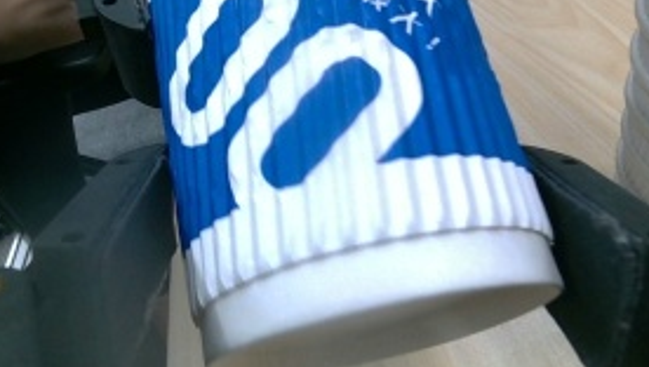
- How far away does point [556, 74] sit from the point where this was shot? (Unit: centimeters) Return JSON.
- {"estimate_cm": 27.3}
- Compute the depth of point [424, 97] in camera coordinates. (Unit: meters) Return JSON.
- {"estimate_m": 0.065}
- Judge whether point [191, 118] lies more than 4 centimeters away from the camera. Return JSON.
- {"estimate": true}
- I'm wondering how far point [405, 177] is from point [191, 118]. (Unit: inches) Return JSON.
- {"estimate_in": 1.2}
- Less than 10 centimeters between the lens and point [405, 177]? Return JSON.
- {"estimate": true}
